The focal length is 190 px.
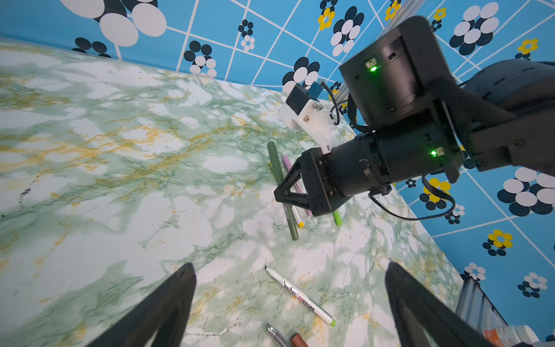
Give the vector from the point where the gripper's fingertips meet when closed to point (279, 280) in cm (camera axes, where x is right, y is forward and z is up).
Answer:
(-1.5, 19.1, -11.4)

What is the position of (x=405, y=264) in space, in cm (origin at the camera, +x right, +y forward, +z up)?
(27.1, 45.7, -22.9)

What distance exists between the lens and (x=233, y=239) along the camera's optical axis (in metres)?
0.29

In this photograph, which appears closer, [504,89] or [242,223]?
[504,89]

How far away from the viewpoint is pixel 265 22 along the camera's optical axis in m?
0.49

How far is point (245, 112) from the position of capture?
481mm

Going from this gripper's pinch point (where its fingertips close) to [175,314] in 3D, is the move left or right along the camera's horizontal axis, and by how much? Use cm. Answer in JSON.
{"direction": "left", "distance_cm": 5.0}

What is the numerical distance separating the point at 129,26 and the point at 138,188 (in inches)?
12.34

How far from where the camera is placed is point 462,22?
572 mm

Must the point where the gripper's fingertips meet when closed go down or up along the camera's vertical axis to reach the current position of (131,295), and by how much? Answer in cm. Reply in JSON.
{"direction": "down", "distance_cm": 8.3}

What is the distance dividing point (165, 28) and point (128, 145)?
0.26m

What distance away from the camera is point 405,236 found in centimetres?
52.2

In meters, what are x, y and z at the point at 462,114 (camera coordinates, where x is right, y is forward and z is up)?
(0.123, 0.139, 0.030)

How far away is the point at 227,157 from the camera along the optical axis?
1.226 feet

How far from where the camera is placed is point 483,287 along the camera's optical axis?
22.02 inches

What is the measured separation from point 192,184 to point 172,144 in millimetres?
78

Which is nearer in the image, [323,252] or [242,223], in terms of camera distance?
[242,223]

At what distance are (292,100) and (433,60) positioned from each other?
144mm

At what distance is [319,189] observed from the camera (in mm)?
200

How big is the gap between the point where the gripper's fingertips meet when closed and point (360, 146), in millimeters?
142

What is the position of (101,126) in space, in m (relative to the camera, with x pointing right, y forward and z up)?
(-0.280, 0.287, 0.047)

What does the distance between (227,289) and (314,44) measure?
630 millimetres

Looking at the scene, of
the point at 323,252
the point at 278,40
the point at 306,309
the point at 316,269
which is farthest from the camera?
the point at 278,40

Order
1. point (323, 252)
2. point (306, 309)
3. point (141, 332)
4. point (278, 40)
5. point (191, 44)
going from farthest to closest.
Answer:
point (278, 40) > point (191, 44) > point (323, 252) > point (306, 309) > point (141, 332)

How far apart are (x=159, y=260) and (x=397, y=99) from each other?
300 millimetres

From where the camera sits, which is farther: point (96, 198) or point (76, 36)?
point (76, 36)

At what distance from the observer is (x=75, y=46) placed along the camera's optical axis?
0.36 m
